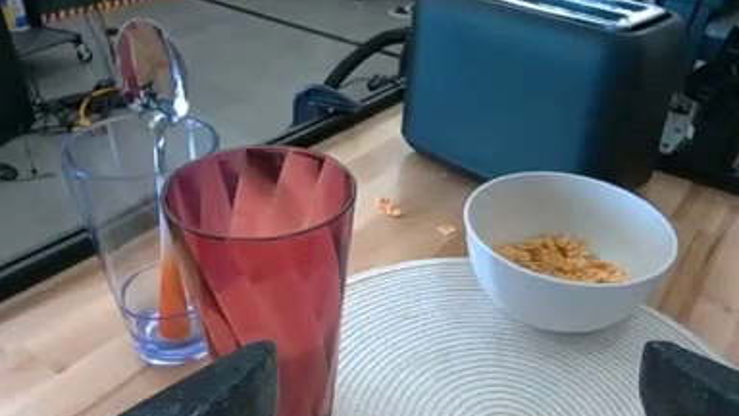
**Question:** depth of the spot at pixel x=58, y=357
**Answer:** 414 mm

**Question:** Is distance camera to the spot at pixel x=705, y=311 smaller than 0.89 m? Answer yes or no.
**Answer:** Yes

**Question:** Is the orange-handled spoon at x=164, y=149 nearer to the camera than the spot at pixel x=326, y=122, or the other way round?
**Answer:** The orange-handled spoon at x=164, y=149

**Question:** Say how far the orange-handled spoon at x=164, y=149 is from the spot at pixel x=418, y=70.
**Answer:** 303 mm

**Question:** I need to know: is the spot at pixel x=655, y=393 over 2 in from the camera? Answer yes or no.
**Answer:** Yes

